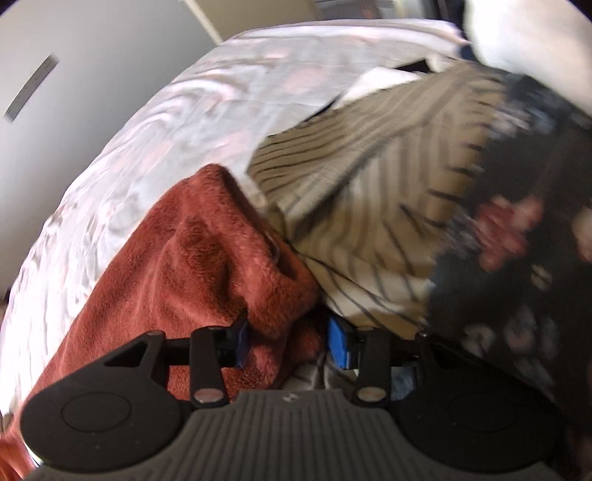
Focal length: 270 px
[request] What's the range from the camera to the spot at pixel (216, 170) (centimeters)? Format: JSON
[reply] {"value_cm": 16.6}
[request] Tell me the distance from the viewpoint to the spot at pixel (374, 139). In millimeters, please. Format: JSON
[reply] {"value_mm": 145}
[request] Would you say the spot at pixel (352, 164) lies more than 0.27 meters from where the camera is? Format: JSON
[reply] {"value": false}
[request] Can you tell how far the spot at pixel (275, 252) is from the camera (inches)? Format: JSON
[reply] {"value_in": 5.5}
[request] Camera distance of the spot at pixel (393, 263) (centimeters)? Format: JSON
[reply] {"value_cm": 11.1}
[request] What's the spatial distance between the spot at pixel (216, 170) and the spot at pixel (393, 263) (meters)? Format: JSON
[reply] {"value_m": 0.119}
